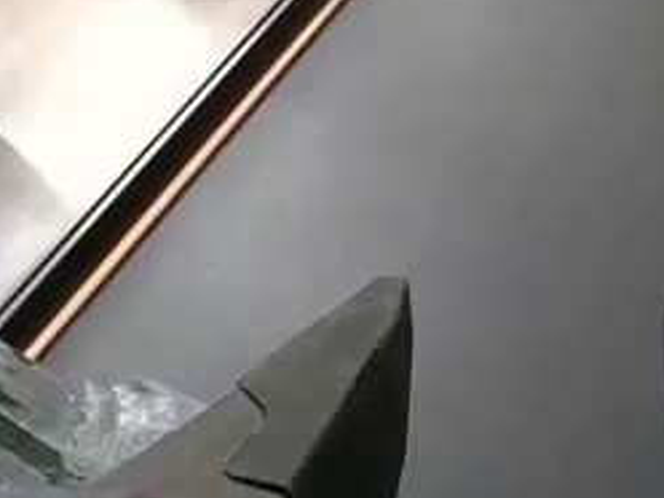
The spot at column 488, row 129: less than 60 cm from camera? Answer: Yep.
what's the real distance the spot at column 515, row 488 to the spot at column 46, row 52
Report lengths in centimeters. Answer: 358.8 cm.
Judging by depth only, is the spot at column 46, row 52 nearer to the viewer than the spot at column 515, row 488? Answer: Nope.
